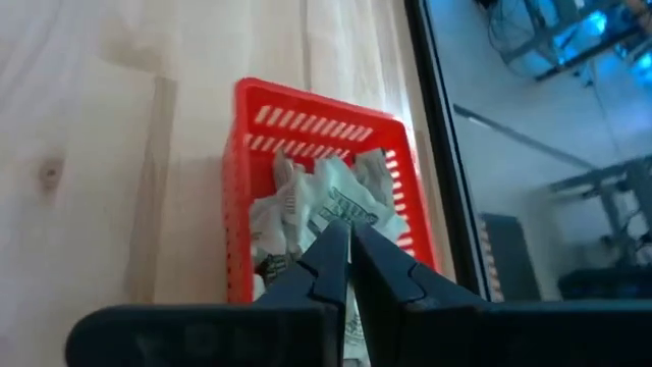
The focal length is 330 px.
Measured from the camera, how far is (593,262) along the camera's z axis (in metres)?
2.45

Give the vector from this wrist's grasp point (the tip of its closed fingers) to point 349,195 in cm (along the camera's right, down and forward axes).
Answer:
(0.3, -1.2, 6.3)

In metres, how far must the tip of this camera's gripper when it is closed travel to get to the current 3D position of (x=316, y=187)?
0.06

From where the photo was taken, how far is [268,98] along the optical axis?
163 millimetres

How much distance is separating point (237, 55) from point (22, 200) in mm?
145

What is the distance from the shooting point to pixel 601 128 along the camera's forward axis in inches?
137.59

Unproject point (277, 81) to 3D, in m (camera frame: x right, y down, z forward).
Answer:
(-0.033, -0.073, 0.238)

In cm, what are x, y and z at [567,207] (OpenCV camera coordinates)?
(187.9, 19.0, 252.4)

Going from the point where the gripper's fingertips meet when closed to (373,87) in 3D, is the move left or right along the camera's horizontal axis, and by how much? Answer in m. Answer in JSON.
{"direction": "right", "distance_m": 0.034}

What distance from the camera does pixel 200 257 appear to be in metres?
0.17

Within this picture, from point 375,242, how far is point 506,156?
2.49m

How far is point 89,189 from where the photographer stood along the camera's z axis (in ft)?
0.50

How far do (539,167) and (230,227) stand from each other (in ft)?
9.36

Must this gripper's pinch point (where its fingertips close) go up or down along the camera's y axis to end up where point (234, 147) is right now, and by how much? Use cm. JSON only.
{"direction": "up", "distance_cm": 3.4}

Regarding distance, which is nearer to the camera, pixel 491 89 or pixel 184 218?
pixel 184 218

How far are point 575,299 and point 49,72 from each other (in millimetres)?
2552

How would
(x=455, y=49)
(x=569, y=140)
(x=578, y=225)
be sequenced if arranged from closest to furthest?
(x=455, y=49) < (x=578, y=225) < (x=569, y=140)

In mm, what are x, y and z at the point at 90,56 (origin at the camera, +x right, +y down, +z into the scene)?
(-122, -66, 172)

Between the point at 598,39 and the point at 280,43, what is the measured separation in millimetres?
3897

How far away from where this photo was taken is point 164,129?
0.18m

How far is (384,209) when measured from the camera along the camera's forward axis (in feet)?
0.55

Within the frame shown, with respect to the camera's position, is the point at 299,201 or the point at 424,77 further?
the point at 424,77

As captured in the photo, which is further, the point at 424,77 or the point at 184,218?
the point at 424,77

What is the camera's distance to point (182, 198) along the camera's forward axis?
17.5 cm

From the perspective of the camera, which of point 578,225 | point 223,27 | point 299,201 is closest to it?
point 299,201

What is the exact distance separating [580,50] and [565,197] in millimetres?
1525

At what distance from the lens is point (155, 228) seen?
0.16 m
